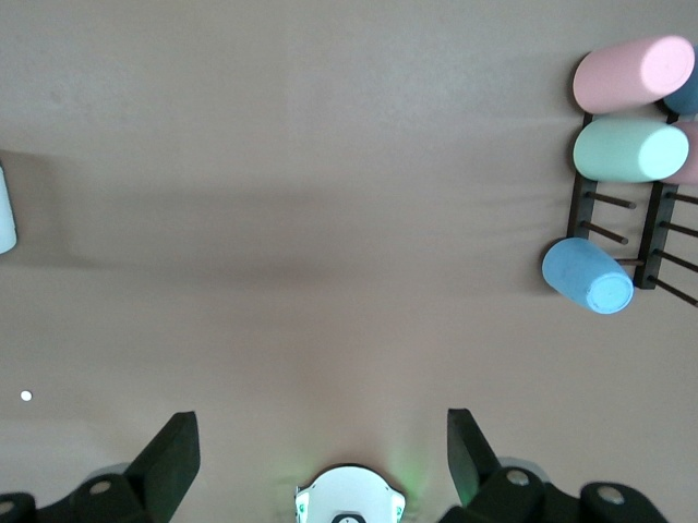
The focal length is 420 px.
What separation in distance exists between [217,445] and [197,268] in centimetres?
31.8

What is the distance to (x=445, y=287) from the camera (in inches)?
24.12

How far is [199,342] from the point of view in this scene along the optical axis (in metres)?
0.650

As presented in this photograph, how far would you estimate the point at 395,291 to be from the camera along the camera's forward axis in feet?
2.025

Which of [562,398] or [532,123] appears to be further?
[562,398]

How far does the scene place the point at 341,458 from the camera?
2.343 feet

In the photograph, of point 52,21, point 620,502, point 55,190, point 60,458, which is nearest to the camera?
point 620,502

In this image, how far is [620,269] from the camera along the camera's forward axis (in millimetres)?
492

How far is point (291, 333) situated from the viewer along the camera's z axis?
642mm

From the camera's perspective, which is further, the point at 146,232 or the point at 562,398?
the point at 562,398

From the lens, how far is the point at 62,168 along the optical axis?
1.869ft

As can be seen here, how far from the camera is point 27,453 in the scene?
0.729 m

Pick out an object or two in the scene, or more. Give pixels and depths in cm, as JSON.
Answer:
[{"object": "bin", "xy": [5, 206], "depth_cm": 56.6}]

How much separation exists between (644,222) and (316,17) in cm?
51.2

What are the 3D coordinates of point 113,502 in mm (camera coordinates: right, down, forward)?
(-55, 56, 97)

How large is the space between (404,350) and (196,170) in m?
0.396

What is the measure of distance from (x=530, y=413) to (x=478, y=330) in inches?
6.97

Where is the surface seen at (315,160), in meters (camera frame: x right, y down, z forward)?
(-0.048, -0.136, 0.561)
